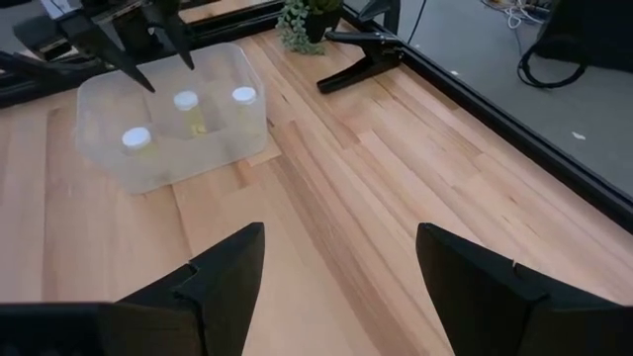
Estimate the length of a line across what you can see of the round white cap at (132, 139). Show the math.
True size ≈ 2.7 cm
Edges: (124, 144), (148, 132)
Size in pixels = √((148 - 124)² + (144 - 132)²) = 27 px
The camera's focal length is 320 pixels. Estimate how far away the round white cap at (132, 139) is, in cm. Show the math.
Distance = focal length · true size / size in pixels = 320 · 2.7 / 27 = 32.0 cm
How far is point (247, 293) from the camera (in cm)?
8.6
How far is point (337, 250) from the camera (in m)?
0.32
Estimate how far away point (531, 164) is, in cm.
37.3
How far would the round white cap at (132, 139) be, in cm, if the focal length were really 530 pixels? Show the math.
Distance = focal length · true size / size in pixels = 530 · 2.7 / 27 = 53.0 cm
